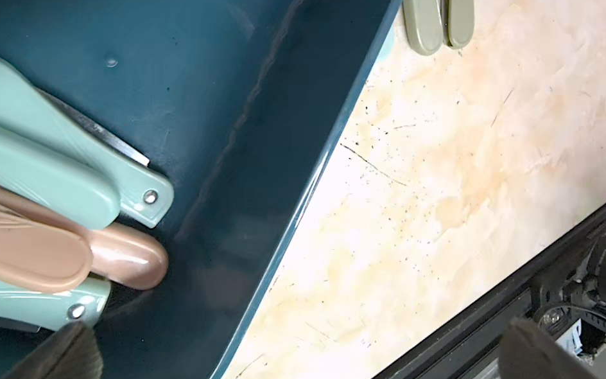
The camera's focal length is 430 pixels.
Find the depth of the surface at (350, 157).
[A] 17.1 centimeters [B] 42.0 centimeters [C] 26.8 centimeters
[C] 26.8 centimeters
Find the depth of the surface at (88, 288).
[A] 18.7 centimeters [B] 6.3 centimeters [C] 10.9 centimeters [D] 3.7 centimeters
[A] 18.7 centimeters
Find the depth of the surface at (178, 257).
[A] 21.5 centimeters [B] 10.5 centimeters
[A] 21.5 centimeters
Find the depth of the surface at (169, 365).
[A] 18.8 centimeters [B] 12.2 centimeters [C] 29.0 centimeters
[A] 18.8 centimeters
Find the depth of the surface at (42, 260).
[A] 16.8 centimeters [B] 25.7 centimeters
[A] 16.8 centimeters
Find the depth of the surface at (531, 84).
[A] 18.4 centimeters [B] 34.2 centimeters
[B] 34.2 centimeters
